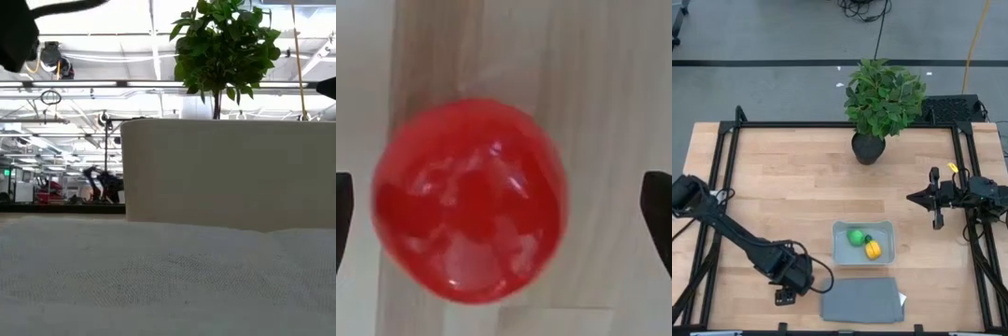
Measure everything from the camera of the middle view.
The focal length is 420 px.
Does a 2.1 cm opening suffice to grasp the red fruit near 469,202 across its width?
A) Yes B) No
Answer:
B) No
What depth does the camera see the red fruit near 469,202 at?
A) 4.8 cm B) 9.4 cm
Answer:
B) 9.4 cm
